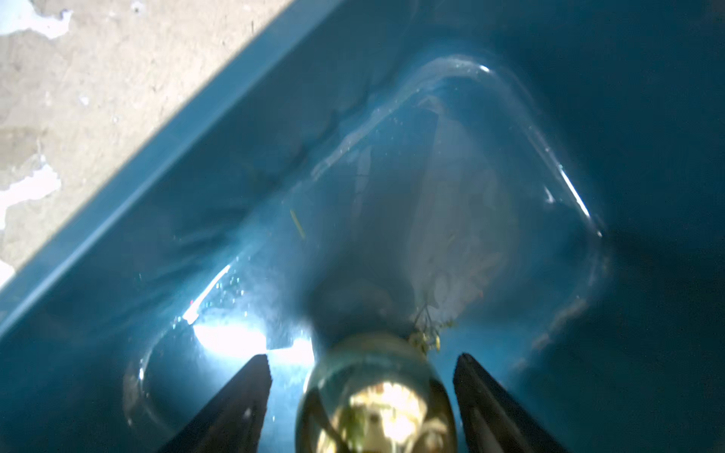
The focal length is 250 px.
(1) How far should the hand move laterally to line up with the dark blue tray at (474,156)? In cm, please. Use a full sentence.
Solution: To line the gripper up with the dark blue tray at (474,156), it needs to move 5.1 cm right.
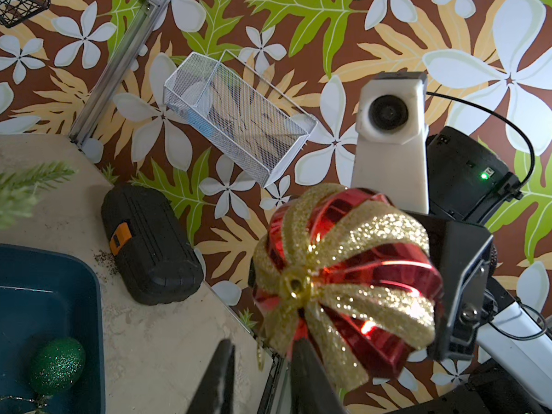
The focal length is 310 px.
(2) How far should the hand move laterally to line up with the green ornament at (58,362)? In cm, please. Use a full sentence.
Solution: To line the gripper up with the green ornament at (58,362), it needs to move 23.8 cm left.
